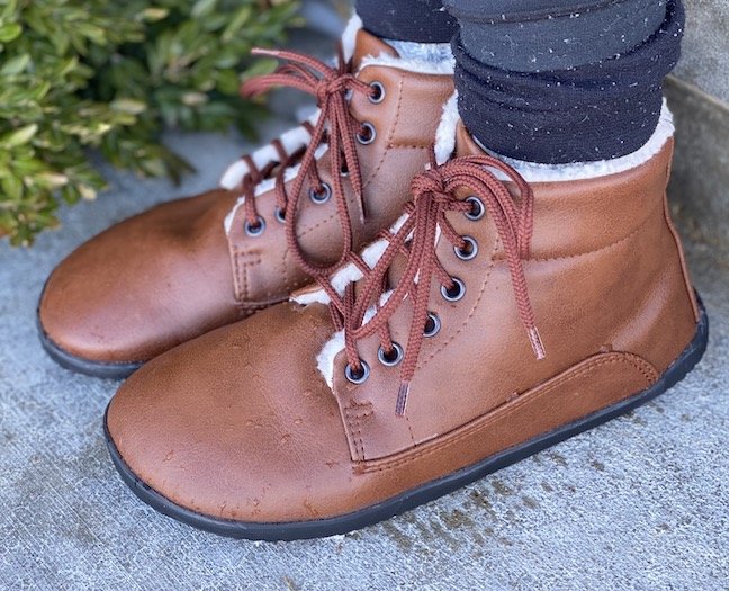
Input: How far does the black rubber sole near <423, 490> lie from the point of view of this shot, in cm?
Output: It's roughly 57.0 cm from the lens.
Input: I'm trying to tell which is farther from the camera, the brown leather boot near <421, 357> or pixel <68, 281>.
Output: Pixel <68, 281>, it's more distant.
